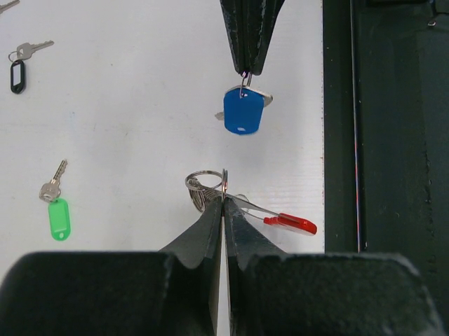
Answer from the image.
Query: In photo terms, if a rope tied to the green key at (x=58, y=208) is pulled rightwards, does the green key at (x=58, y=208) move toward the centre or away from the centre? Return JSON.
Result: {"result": "toward the centre"}
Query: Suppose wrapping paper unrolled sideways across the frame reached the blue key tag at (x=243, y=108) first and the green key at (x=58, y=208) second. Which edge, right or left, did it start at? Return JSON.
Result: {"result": "right"}
